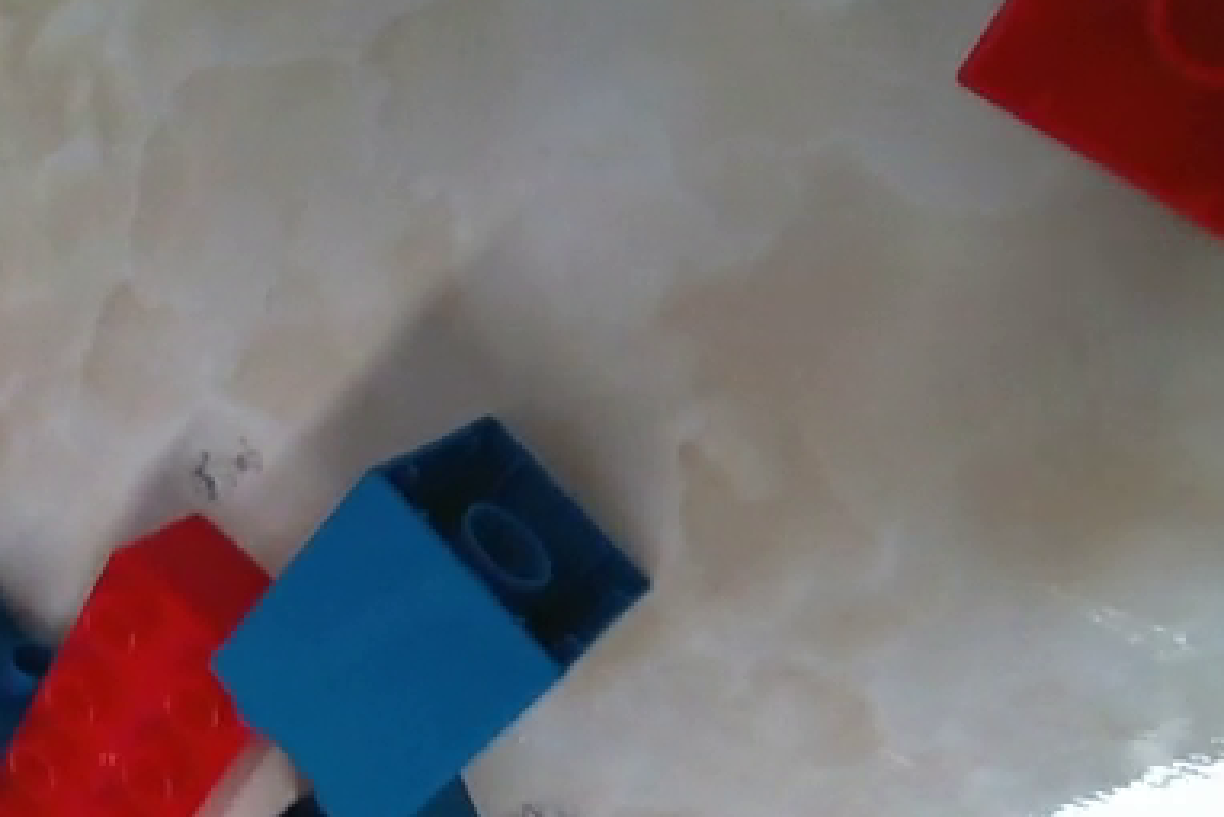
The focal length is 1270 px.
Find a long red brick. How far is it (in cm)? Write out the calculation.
Pixel: (123, 716)
Edge pixels: (50, 672), (232, 773)
Apparent size = sqrt((232 - 50)^2 + (773 - 672)^2) = 208 px
Real size ≈ 3.2 cm
Depth = focal length * real size / apparent size = 1270 * 3.2 / 208 = 19.5 cm
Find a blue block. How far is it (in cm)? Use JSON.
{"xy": [421, 619], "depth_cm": 14.3}
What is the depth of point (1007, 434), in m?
0.139
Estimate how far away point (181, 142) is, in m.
0.175
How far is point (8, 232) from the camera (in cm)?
19.3
